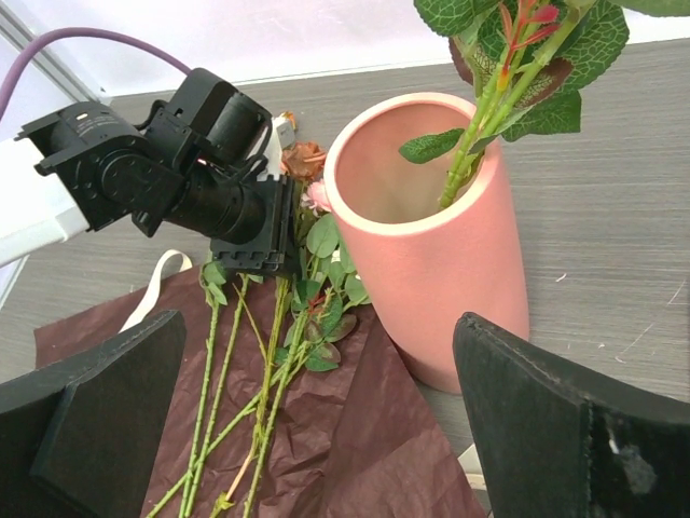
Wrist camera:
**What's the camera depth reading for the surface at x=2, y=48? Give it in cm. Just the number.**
75.4

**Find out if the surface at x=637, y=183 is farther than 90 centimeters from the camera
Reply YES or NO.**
NO

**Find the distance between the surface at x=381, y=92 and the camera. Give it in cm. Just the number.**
64.7

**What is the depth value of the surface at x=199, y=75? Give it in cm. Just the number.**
34.9

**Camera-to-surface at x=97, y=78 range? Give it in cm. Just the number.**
85.0

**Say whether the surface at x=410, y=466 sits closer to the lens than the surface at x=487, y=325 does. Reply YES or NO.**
NO

